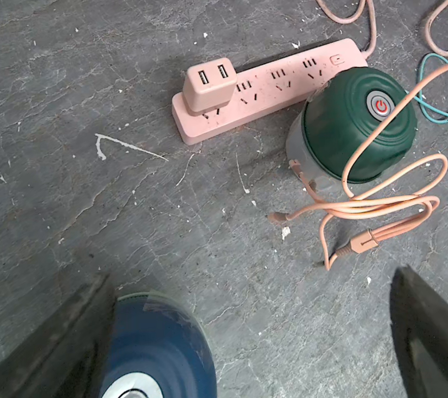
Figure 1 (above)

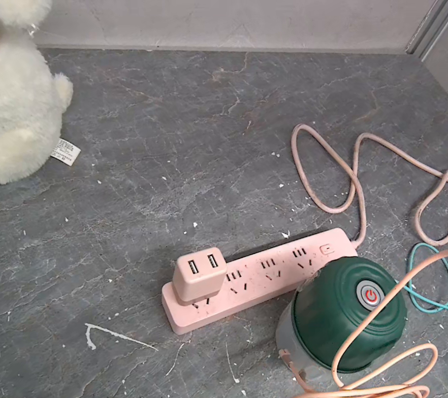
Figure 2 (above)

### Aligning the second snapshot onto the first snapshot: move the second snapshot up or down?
up

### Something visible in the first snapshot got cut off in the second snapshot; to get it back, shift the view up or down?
down

